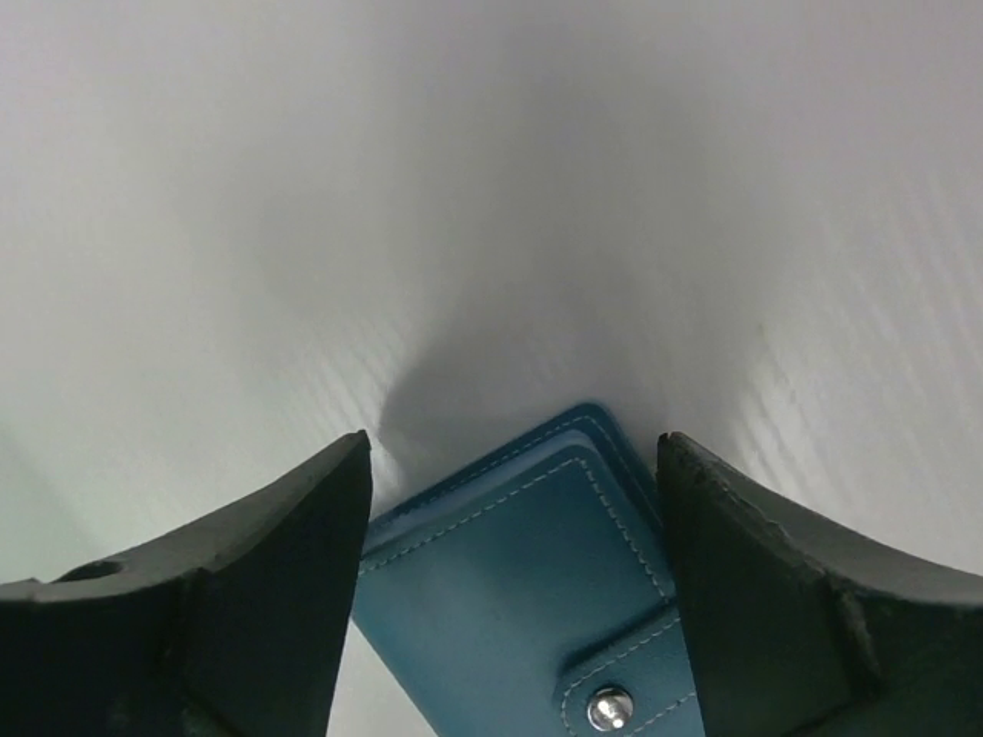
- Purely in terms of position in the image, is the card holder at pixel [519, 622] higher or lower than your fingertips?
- In the image, the card holder at pixel [519, 622] appears lower than the fingertips.
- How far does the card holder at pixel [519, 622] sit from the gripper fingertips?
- 3.9 cm from the fingertips.
